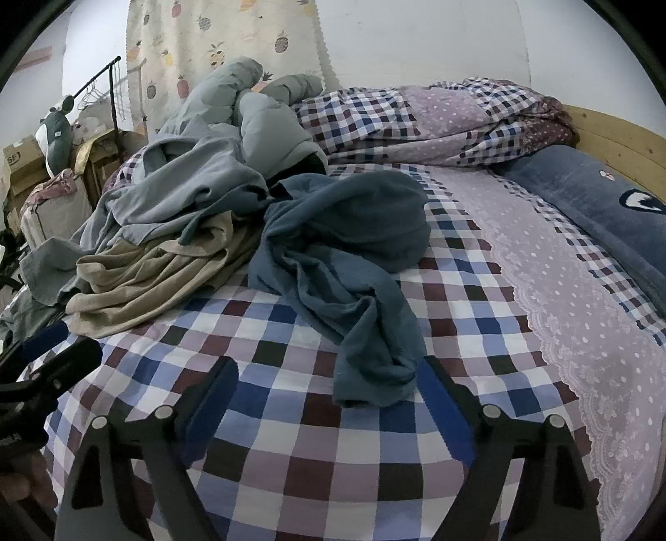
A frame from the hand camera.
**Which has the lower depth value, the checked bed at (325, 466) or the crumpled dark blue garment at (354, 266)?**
The checked bed

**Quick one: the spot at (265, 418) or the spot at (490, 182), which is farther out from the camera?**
The spot at (490, 182)

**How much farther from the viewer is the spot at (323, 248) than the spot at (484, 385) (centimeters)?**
6.7 cm

